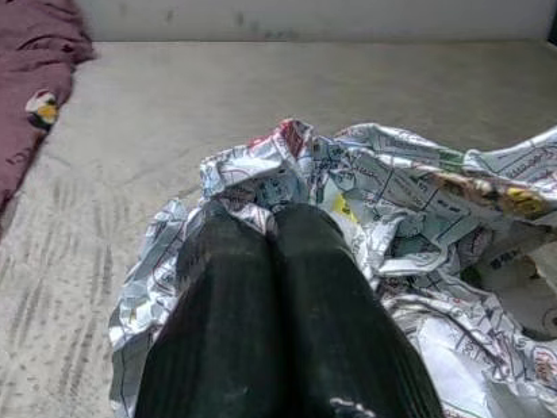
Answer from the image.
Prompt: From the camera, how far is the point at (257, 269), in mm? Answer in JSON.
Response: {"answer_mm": 73}

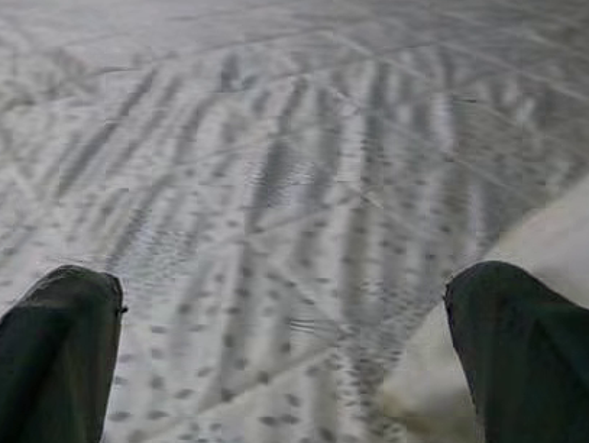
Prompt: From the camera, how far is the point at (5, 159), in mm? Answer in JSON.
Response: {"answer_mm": 428}

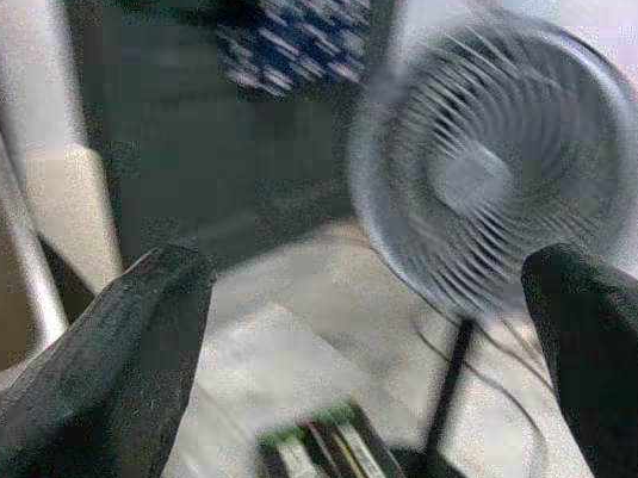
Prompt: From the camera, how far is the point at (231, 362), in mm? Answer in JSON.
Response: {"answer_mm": 1025}

